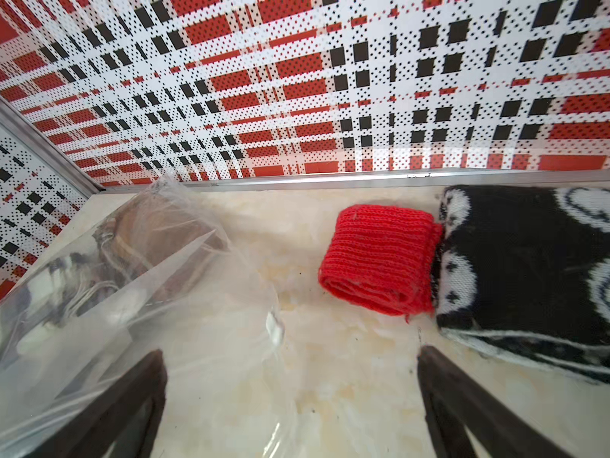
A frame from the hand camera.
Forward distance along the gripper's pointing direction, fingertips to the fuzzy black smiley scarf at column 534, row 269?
Close to 13.2 cm.
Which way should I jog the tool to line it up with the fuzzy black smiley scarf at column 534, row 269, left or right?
From what I can see, right.
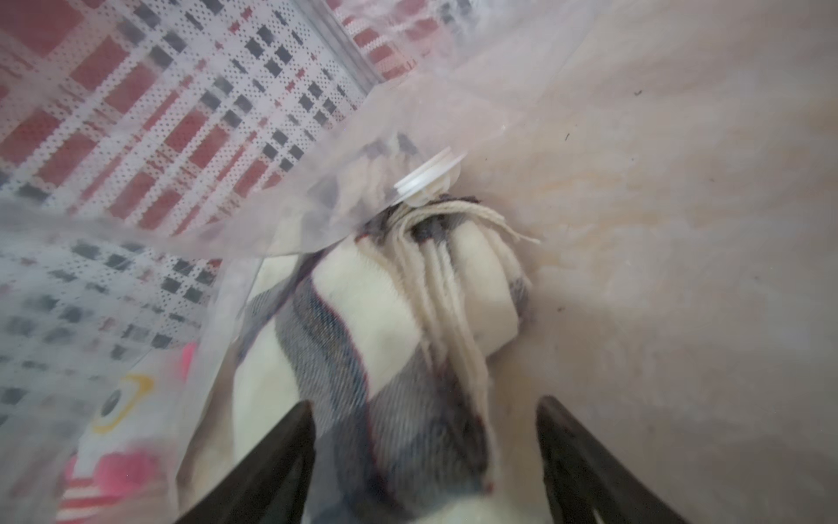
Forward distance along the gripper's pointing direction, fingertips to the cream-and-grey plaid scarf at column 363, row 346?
Close to 4.1 cm.
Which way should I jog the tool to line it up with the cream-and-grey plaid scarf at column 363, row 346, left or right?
From what I can see, left.
